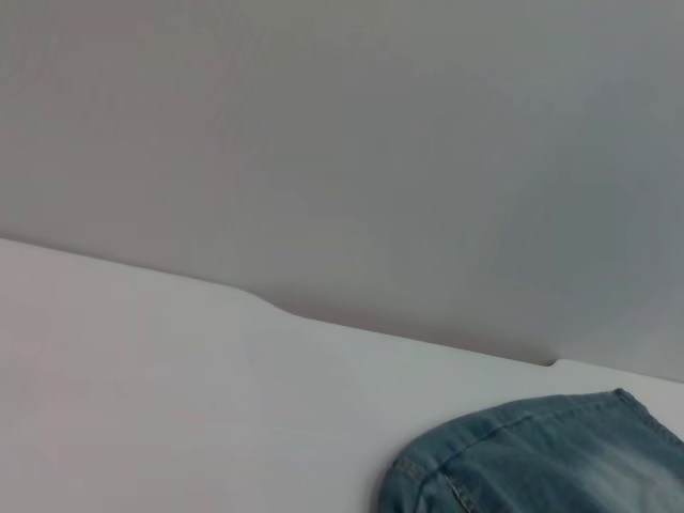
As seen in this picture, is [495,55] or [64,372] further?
[495,55]

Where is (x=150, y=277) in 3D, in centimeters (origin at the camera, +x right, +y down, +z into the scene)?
(-13.5, 1.3, 48.2)

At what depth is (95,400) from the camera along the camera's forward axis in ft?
1.16

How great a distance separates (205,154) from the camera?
447mm

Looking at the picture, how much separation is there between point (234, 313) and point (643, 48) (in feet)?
1.23

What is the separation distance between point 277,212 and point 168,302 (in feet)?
0.34

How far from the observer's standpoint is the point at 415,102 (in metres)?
0.47

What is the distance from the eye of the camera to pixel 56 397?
0.34 meters

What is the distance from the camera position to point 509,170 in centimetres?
53.4

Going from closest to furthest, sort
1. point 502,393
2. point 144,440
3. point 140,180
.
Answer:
point 144,440 → point 140,180 → point 502,393

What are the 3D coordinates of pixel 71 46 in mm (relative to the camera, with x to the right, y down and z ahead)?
(-153, -124, 383)

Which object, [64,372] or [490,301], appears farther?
[490,301]

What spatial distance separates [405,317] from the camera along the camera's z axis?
23.40 inches

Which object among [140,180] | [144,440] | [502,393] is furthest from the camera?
[502,393]

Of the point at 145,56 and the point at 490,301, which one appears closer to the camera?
the point at 145,56

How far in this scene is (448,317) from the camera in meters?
0.61

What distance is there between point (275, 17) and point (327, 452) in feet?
0.89

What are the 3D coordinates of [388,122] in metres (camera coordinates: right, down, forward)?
(0.040, -0.100, 0.473)

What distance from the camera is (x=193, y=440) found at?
0.36 m

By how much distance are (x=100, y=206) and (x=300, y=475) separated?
0.22 metres

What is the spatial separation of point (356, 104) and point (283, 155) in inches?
2.46

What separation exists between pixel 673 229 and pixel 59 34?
572mm

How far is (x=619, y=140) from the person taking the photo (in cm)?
55.6
